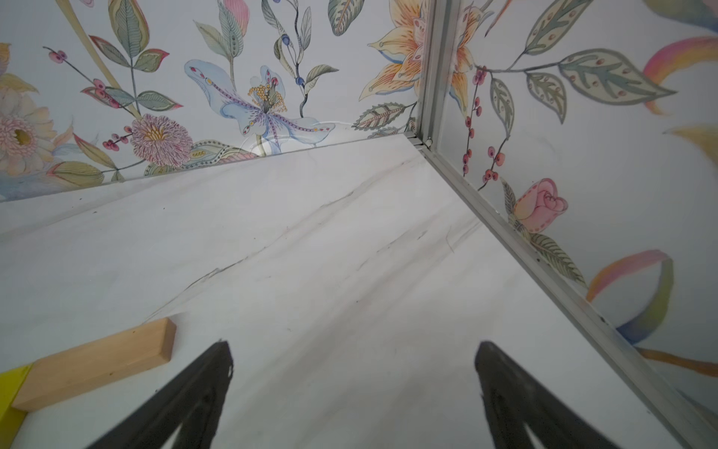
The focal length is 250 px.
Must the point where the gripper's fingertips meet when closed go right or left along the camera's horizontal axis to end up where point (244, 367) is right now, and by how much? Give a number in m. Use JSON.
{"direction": "left", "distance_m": 0.079}

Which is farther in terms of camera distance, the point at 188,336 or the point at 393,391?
the point at 188,336

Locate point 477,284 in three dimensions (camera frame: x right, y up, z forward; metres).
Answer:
(0.113, -0.057, 0.224)

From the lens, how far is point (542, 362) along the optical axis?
17.6 cm

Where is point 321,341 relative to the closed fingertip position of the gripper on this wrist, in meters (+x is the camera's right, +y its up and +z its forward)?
(-0.024, -0.041, 0.100)

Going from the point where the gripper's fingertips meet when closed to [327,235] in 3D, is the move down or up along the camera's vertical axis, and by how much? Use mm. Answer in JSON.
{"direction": "up", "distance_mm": 30}

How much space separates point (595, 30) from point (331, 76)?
0.33 metres

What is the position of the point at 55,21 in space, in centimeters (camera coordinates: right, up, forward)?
(-37.4, 22.8, 31.5)

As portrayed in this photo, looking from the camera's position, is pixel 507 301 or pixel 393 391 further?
pixel 507 301

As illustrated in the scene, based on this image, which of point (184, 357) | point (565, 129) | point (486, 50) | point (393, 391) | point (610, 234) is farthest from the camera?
point (486, 50)

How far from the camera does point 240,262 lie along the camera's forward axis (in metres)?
0.26

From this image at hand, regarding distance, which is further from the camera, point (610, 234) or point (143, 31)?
point (143, 31)

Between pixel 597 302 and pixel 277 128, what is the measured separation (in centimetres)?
48.8

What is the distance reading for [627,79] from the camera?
0.663ft

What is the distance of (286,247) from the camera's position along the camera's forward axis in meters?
0.27

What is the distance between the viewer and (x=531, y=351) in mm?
182

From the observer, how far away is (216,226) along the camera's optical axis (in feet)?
0.99

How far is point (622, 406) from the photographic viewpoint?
6.16 inches

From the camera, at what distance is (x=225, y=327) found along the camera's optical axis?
0.21m

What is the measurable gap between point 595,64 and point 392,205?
219mm

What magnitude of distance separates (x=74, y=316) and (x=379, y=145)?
40.4cm

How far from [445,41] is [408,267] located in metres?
0.35

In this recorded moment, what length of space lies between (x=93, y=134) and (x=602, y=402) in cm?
65.2

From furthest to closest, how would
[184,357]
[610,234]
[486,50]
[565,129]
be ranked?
[486,50], [565,129], [610,234], [184,357]

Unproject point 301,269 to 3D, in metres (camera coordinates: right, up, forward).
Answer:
(-0.048, -0.050, 0.246)

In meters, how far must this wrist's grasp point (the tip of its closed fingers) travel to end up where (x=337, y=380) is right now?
0.10

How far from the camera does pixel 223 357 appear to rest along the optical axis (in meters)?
0.09
